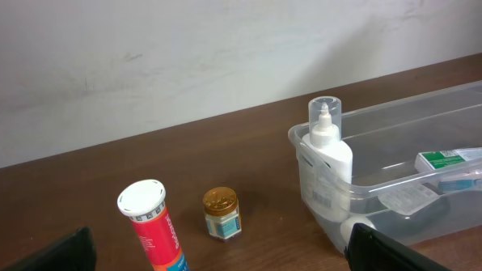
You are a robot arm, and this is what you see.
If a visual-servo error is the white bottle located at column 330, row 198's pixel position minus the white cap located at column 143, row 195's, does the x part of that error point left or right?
right

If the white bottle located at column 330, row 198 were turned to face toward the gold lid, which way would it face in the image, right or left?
left

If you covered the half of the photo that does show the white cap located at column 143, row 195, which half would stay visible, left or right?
right

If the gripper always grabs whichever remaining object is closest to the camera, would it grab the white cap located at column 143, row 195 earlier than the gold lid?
yes

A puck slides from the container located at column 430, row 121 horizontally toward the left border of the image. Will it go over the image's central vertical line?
yes

